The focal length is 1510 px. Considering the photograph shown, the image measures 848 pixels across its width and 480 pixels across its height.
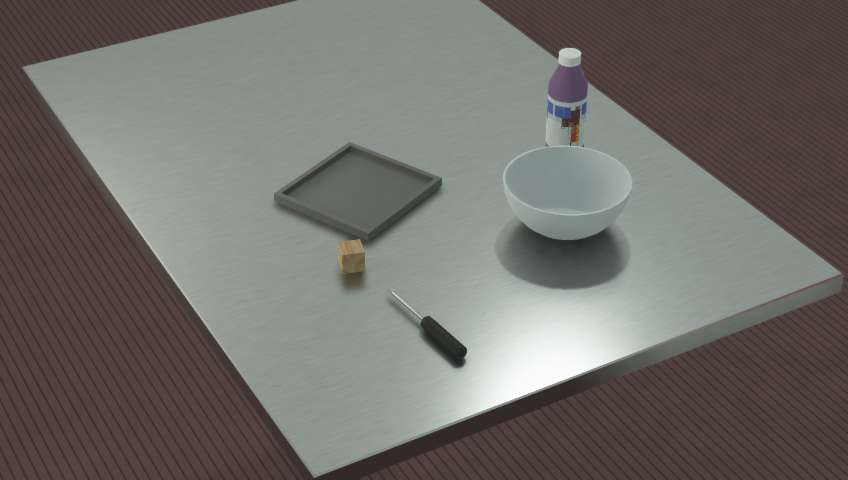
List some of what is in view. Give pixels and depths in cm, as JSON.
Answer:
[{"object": "bottle", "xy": [567, 102], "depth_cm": 205.0}, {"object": "screwdriver", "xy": [435, 330], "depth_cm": 176.6}]

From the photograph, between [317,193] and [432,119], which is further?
[432,119]

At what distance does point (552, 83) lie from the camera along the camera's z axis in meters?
2.05

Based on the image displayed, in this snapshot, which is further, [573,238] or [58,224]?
[58,224]

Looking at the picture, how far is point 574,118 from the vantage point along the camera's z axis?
206.6 cm

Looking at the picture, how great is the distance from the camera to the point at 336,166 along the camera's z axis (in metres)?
2.08

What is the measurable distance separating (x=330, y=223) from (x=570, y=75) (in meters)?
0.38

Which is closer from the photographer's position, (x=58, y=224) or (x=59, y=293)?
(x=59, y=293)

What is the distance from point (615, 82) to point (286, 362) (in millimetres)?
2385

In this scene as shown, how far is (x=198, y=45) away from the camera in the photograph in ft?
7.82

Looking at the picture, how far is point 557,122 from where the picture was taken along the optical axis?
2.07 meters

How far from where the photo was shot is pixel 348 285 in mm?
1865

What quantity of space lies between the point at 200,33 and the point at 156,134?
1.029 feet

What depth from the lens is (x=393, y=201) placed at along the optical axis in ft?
6.60

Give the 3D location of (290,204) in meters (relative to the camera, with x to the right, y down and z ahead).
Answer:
(-0.177, -0.047, 2.002)

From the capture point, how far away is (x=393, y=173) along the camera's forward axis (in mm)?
2069

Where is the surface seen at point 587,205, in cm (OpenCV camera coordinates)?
(21.6, -4.6, 199.6)

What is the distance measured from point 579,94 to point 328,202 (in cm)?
37.1
